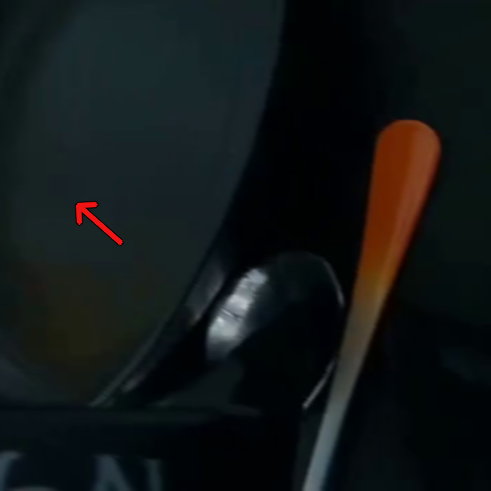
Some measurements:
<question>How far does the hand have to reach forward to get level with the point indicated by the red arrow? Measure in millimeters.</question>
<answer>82</answer>
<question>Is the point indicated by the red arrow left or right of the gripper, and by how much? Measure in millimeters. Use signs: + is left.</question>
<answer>108</answer>
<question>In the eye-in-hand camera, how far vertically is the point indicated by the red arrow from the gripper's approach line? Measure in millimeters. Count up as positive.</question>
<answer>10</answer>
